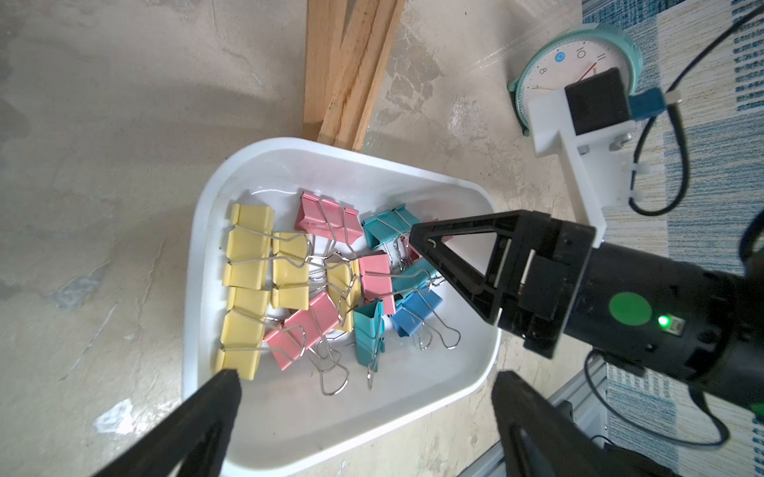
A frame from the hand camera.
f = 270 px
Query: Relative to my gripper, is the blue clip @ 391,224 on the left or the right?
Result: Right!
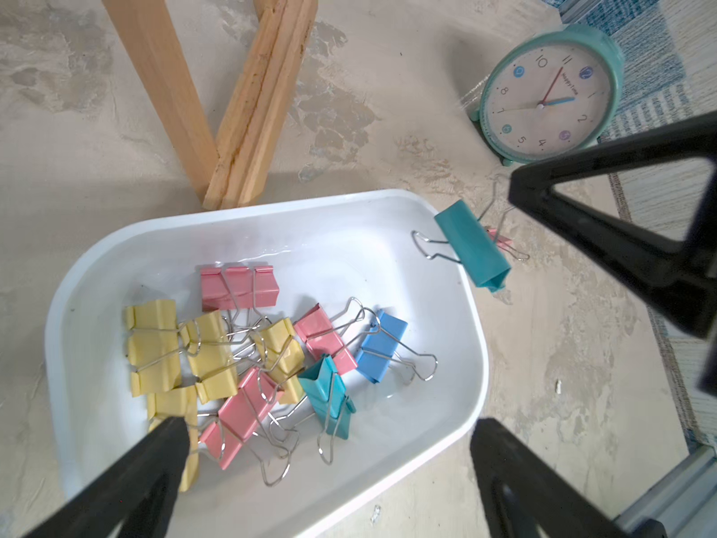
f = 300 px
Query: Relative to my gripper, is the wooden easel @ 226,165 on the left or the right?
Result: Left!
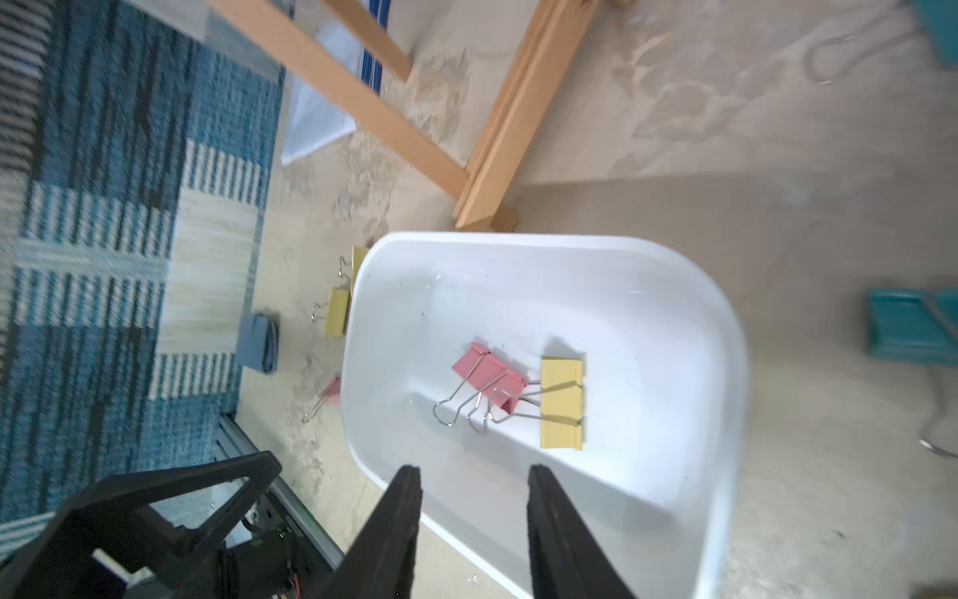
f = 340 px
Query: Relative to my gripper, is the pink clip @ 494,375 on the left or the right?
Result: Right!
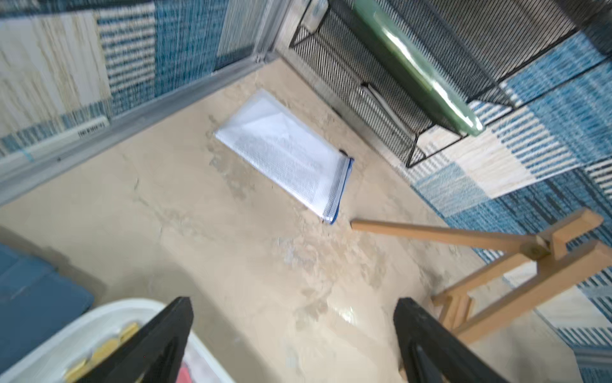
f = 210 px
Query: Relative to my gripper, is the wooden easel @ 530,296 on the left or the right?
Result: Right!
